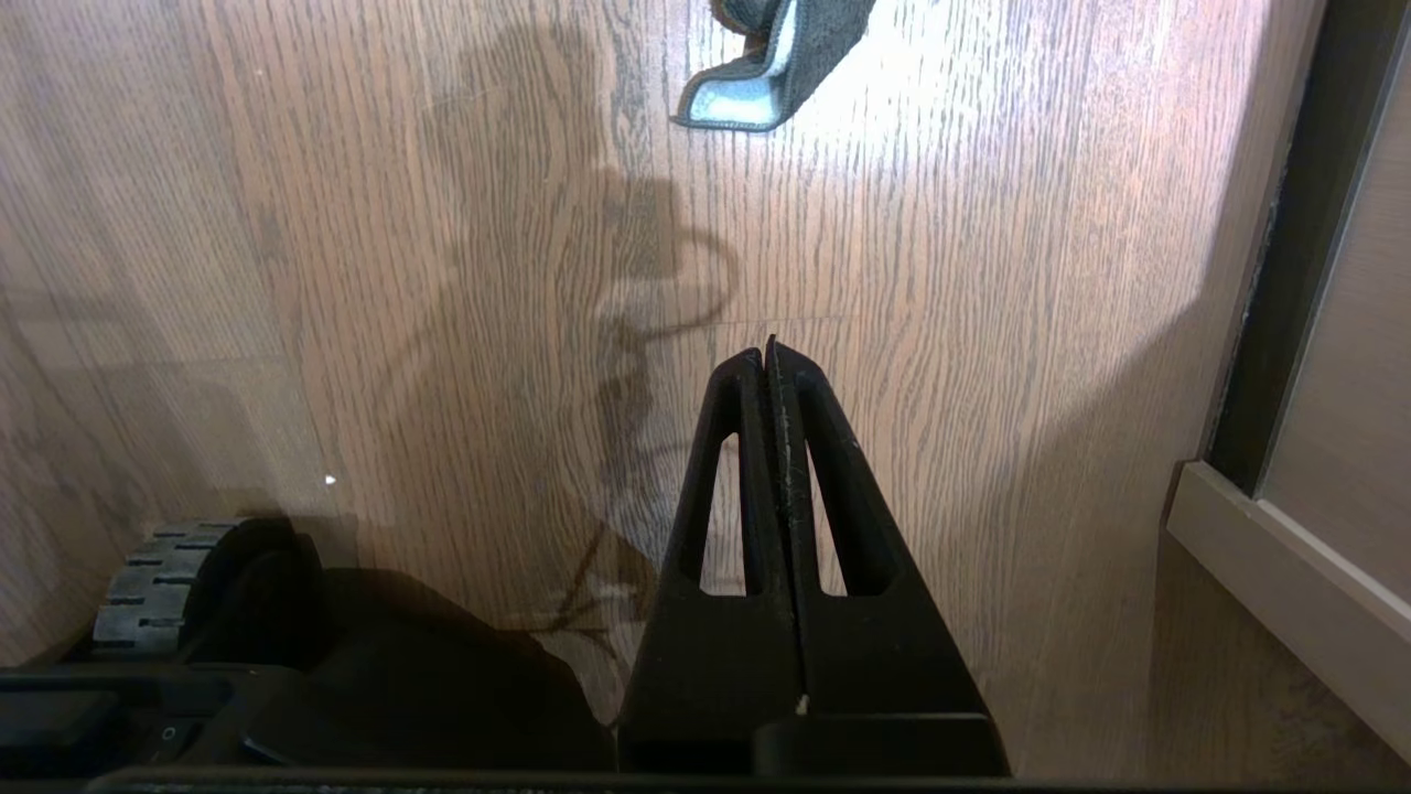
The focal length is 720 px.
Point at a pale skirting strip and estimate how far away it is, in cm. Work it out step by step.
Location: (1280, 597)
Edges: (1276, 637), (1349, 561)
Span in the image = sqrt((1349 - 1276)^2 + (637 - 561)^2) = 105 px
True span ≈ 6.2 cm
Distance from the camera = focal length * true span / span in the image = 720 * 6.2 / 105 = 42.5 cm
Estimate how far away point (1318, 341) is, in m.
0.393
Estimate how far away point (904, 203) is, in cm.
43.0
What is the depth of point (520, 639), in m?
0.558
